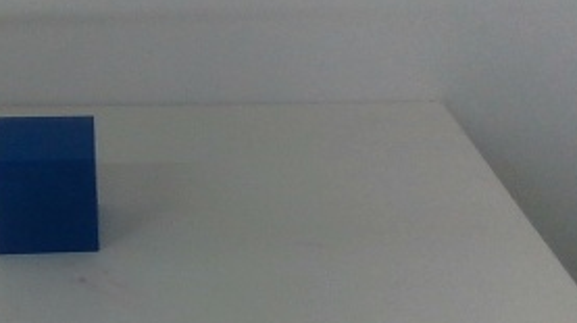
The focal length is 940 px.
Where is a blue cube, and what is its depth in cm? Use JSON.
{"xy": [46, 184], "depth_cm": 44.9}
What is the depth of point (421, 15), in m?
0.63
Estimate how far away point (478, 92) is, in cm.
66.0
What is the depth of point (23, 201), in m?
0.45
